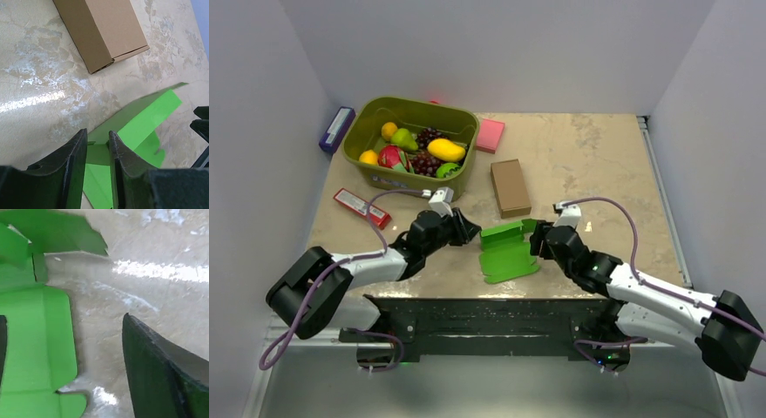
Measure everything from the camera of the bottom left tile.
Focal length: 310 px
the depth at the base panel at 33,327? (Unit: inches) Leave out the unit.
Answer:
9
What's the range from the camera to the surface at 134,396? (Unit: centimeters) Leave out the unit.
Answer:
13
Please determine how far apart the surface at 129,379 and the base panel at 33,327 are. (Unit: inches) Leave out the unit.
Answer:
5
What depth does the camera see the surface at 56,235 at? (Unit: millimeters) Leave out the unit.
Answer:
194
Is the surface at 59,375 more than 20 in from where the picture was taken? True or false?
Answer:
false
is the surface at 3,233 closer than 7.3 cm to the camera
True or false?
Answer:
false
